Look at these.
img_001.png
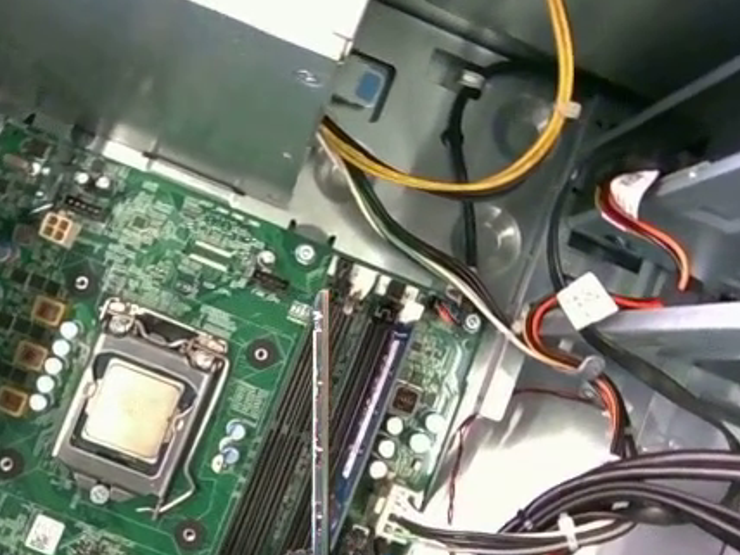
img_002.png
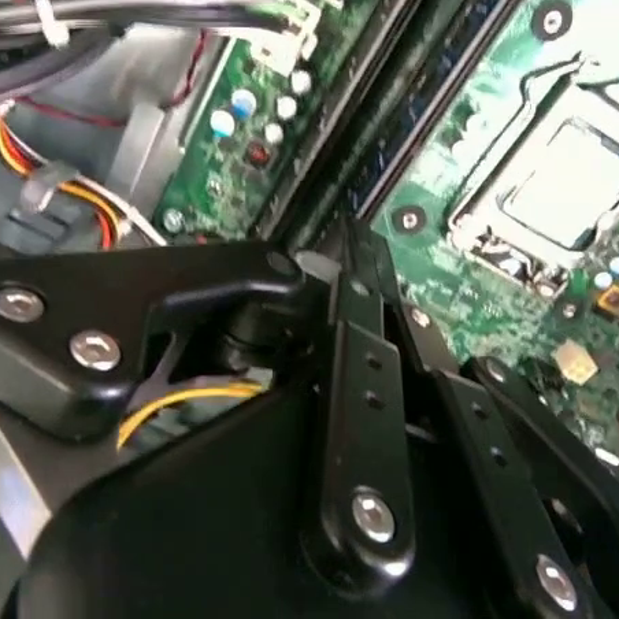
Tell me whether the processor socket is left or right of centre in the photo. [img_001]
Left

